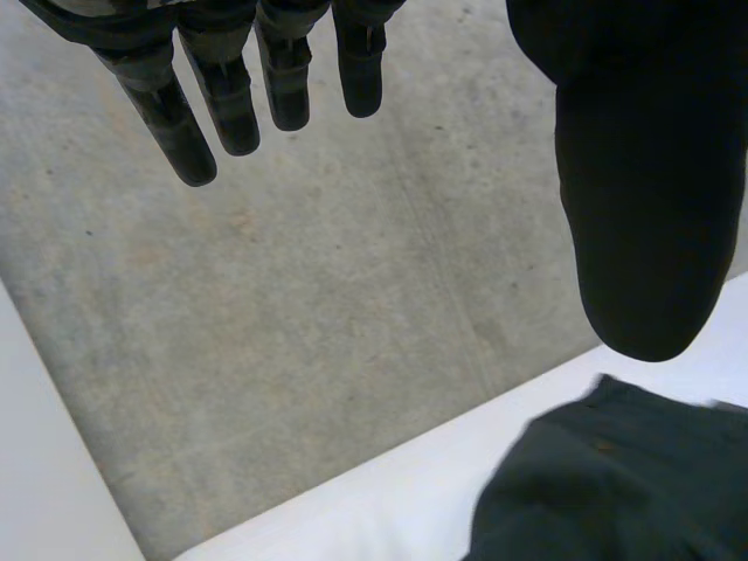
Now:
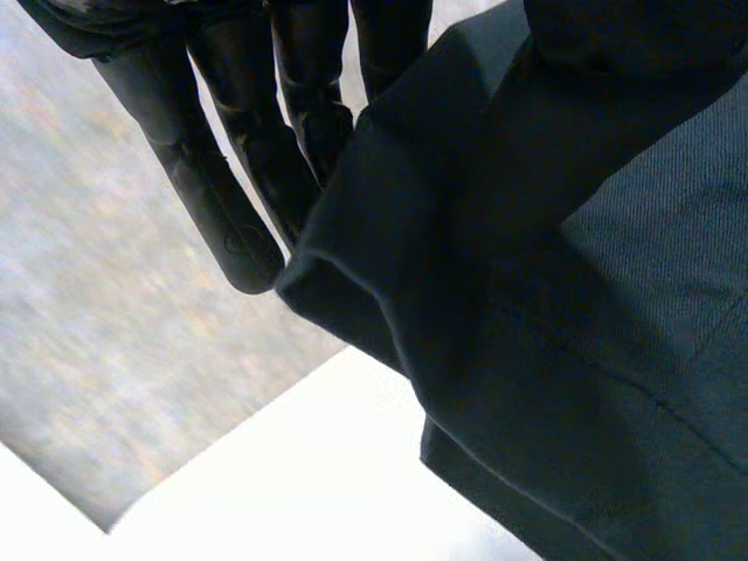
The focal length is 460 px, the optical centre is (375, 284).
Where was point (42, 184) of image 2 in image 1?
[184, 266]
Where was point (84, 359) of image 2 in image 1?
[177, 411]
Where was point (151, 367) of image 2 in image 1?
[227, 429]
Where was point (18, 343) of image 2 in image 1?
[132, 387]
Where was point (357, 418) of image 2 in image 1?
[396, 516]
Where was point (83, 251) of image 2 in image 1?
[199, 323]
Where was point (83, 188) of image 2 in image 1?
[212, 274]
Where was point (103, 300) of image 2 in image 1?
[204, 365]
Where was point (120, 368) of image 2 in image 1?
[203, 425]
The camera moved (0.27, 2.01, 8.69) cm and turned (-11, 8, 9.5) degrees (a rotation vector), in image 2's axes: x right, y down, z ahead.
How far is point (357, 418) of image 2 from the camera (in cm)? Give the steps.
In image 1: (396, 516)
Lens distortion: small
Corrected for the turn = (396, 516) rotated by (11, -8, -9.5) degrees = (361, 413)
Disparity in y = 413 - 418 = -5 px, too small to triangulate
Depth by eye ≈ 50.1 cm
